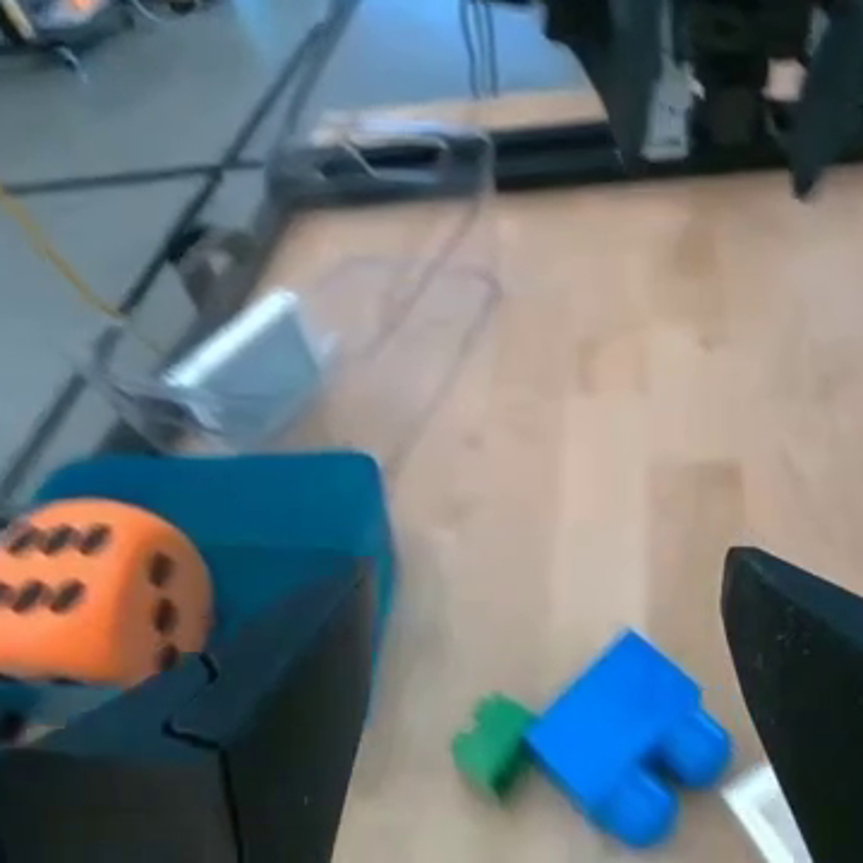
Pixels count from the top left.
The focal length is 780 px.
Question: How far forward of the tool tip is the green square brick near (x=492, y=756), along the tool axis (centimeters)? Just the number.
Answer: 14.2

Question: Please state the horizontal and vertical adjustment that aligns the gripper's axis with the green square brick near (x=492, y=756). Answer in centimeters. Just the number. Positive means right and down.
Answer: (-0.3, 16.1)

